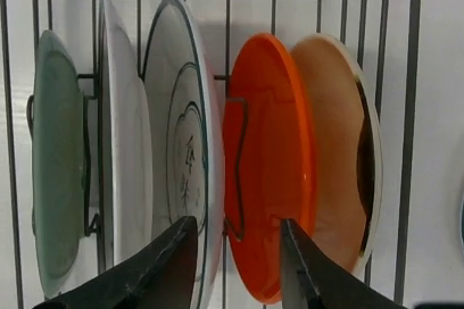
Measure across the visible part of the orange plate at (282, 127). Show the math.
True span ≈ 13.5 cm
Opposite edges: (266, 34), (273, 302)
Span in pixels = √((273 - 266)² + (302 - 34)²) = 268 px
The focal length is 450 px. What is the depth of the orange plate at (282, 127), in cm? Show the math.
Distance from the camera = focal length × true span / span in pixels = 450 × 13.5 / 268 = 22.7 cm
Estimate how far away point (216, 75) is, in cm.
31.7
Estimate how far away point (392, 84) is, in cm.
31.8
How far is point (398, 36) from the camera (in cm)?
31.4
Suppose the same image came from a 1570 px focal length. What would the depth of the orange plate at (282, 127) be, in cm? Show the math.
Distance from the camera = focal length × true span / span in pixels = 1570 × 13.5 / 268 = 79.1 cm
